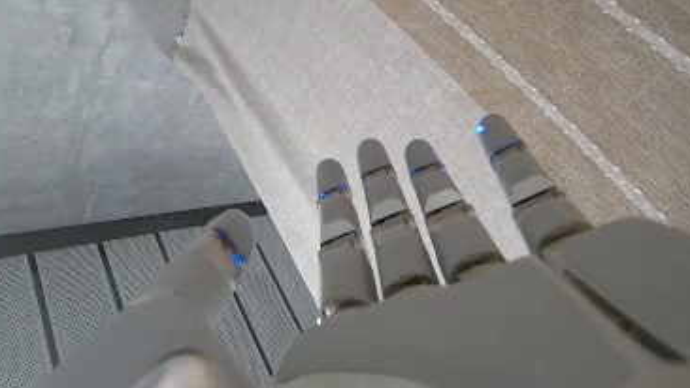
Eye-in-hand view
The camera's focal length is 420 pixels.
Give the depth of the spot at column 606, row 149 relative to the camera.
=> I'd estimate 46.5 centimetres.
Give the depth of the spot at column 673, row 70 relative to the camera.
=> I'd estimate 42.2 centimetres.
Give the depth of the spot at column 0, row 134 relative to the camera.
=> I'd estimate 105.2 centimetres.
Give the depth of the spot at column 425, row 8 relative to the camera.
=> I'd estimate 60.2 centimetres.
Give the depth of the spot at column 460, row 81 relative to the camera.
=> I'd estimate 57.3 centimetres.
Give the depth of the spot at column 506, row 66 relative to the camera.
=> I'd estimate 53.1 centimetres.
